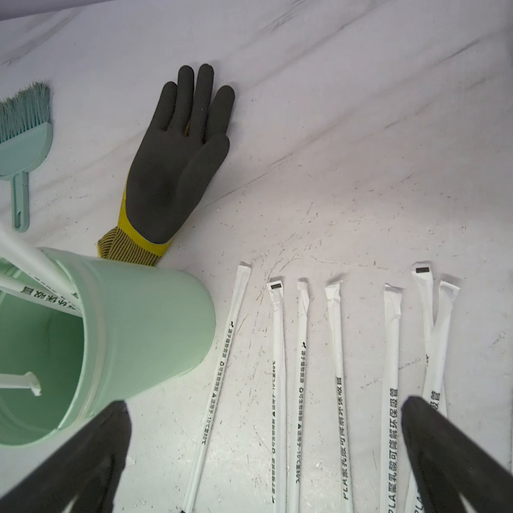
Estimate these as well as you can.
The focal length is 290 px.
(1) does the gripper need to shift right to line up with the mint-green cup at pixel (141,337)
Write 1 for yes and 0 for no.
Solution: 0
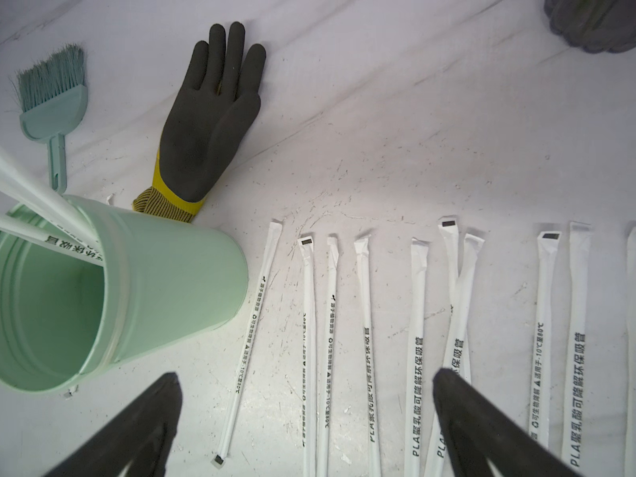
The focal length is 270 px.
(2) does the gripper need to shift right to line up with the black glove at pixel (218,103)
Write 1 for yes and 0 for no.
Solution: 0
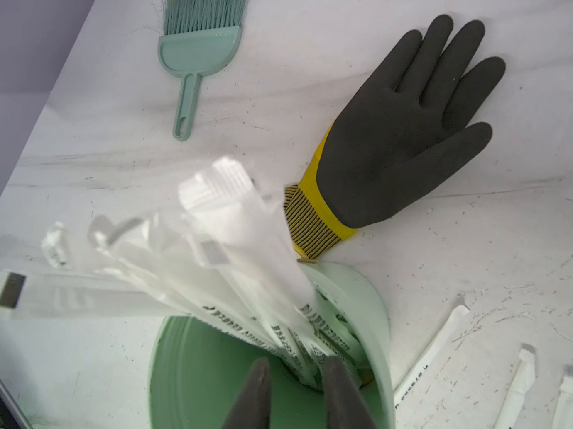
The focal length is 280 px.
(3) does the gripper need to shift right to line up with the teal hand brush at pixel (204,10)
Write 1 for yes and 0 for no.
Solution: 0
